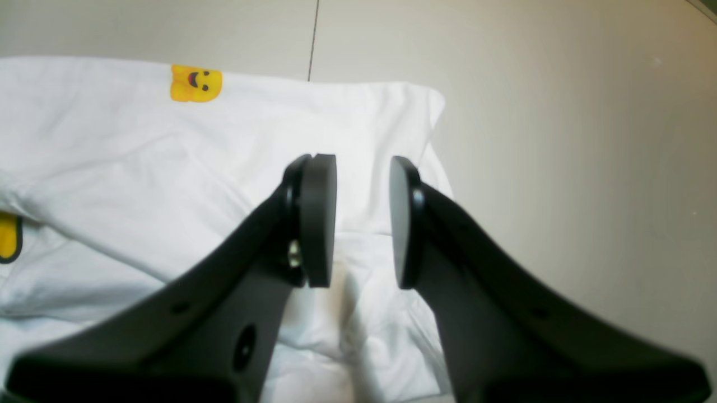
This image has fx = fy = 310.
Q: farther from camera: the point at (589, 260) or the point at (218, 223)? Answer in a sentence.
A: The farther one is the point at (589, 260).
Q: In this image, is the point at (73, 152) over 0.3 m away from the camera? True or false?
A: False
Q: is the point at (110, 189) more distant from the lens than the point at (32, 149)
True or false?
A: False
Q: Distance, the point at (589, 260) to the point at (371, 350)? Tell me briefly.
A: Estimated: 0.193 m.
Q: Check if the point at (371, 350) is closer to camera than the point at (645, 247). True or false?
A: True
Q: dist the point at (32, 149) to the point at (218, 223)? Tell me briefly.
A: About 0.130 m, straight-line.
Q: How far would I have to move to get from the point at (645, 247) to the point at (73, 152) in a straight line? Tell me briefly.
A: Roughly 0.439 m in a straight line.
